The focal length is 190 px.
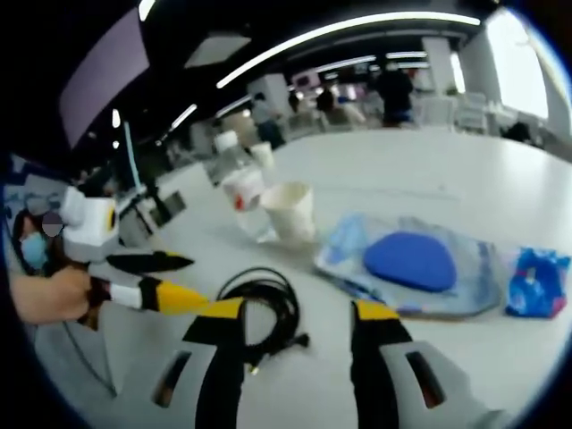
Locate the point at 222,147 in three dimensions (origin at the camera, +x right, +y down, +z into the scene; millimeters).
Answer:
(-100, -98, 236)

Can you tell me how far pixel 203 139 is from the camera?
16.137 feet

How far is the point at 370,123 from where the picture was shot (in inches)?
86.87

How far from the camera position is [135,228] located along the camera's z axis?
1134 mm

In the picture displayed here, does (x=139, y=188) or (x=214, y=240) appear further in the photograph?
(x=139, y=188)

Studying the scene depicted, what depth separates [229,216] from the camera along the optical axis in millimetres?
427

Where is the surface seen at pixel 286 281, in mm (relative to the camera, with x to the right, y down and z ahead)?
(-9, 67, 193)

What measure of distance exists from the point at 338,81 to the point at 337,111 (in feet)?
3.775

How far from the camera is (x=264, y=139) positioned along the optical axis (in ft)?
11.247

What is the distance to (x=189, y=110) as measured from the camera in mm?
4242

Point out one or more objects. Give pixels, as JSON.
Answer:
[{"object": "small blue wrapper", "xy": [536, 281]}]

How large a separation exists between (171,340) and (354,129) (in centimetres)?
244.7

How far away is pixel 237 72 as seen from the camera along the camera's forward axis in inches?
143.79

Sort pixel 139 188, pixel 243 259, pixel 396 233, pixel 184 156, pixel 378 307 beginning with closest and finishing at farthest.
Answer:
pixel 378 307 → pixel 396 233 → pixel 243 259 → pixel 139 188 → pixel 184 156

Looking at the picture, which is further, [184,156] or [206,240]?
[184,156]

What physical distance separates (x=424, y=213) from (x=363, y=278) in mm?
158

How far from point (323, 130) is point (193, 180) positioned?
6.073 ft

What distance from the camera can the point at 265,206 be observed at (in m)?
0.247
